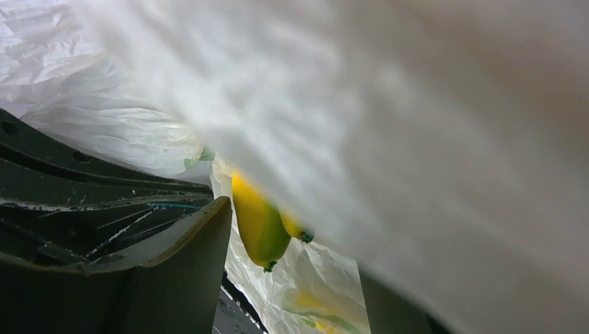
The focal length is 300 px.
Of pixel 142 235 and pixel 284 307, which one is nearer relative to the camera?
pixel 284 307

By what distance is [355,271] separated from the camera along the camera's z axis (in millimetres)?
156

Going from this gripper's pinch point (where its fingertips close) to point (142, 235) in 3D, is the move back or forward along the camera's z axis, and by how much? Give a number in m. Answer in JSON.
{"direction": "forward", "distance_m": 0.047}

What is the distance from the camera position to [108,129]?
6.49 inches

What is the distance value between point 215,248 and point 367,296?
6.3 cm

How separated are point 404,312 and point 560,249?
5.8cm

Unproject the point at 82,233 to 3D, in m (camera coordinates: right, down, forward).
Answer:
(-0.124, 0.038, 0.174)

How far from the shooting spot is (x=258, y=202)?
132 millimetres

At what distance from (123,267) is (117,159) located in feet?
0.441

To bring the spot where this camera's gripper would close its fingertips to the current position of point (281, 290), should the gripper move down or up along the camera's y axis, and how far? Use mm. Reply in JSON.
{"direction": "down", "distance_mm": 46}

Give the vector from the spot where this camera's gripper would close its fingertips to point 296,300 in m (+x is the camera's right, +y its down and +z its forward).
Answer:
(0.003, 0.051, 0.005)

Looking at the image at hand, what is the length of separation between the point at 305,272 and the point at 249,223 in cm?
5.0

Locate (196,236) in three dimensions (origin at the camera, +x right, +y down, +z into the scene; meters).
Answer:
(-0.031, 0.022, 0.097)

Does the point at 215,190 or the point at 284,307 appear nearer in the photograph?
the point at 284,307

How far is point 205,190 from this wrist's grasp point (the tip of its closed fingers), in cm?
8.1

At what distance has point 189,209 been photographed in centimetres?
20.1

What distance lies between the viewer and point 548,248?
0.094 m

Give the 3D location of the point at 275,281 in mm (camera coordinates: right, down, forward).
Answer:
(-9, 59, 157)

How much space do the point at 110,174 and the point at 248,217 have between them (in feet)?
0.318

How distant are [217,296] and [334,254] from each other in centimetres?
6.4

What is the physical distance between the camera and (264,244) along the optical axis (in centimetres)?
12.6

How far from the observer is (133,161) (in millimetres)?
177

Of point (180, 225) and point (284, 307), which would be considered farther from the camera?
point (284, 307)

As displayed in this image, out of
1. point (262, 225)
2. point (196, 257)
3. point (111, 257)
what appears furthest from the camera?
point (262, 225)

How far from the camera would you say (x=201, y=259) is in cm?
10.2

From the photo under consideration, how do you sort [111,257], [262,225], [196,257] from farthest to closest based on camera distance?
[262,225] > [196,257] > [111,257]

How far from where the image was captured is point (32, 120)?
15.6 centimetres
